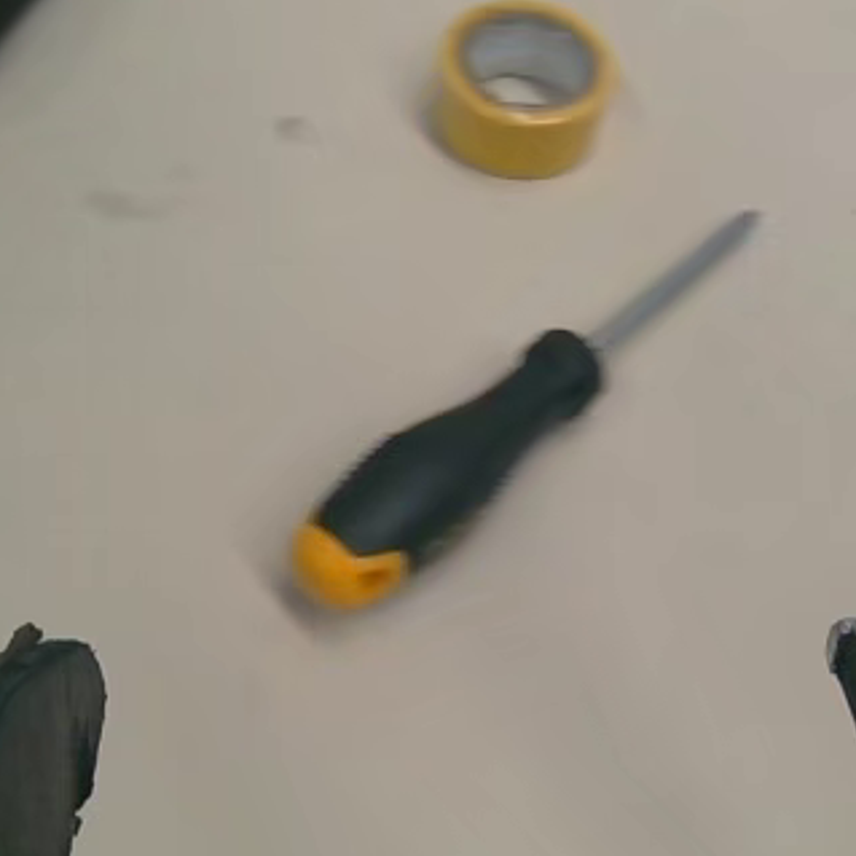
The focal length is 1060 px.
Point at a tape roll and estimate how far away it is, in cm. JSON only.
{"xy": [527, 73], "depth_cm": 28.7}
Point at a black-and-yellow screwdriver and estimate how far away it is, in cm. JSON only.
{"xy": [419, 489], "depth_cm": 21.3}
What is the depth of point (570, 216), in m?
0.271
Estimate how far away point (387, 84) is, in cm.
28.7
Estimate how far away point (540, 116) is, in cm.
26.8
